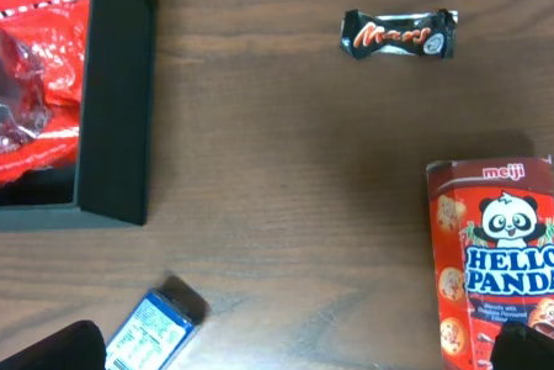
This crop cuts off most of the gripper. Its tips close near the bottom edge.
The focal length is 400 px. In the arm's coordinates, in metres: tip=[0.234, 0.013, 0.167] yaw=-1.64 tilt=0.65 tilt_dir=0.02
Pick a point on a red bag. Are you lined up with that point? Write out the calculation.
Red bag: pixel (36, 15)
Spot straight below the gripper: (315, 315)
Offset right in the image ≈ -0.179 m
Offset up in the image ≈ 0.189 m
Image right, in the arm's axes = (cos(yaw), sin(yaw)) = (cos(-1.64), sin(-1.64)) = (-0.069, -0.998)
Image up, in the arm's axes = (-sin(yaw), cos(yaw)) = (0.998, -0.069)
Move = offset right * image right + offset up * image up = -0.179 * (-0.069, -0.998) + 0.189 * (0.998, -0.069) = (0.201, 0.166) m
New position = tip + move = (0.234, 0.013) + (0.201, 0.166) = (0.435, 0.179) m
Distance to move = sqrt(0.201^2 + 0.166^2) = 0.261 m
Lined up (within 0.02 m)? 0.261 >= 0.02, so no
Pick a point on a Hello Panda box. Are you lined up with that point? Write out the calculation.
Hello Panda box: pixel (495, 238)
Spot straight below the gripper: (315, 315)
Offset right in the image ≈ 0.105 m
Offset up in the image ≈ 0.046 m
Image right, in the arm's axes = (cos(yaw), sin(yaw)) = (cos(-1.64), sin(-1.64)) = (-0.069, -0.998)
Image up, in the arm's axes = (-sin(yaw), cos(yaw)) = (0.998, -0.069)
Move = offset right * image right + offset up * image up = 0.105 * (-0.069, -0.998) + 0.046 * (0.998, -0.069) = (0.039, -0.108) m
New position = tip + move = (0.234, 0.013) + (0.039, -0.108) = (0.273, -0.095) m
Distance to move = sqrt(0.039^2 + (-0.108)^2) = 0.115 m
Lined up (within 0.02 m)? 0.115 >= 0.02, so no
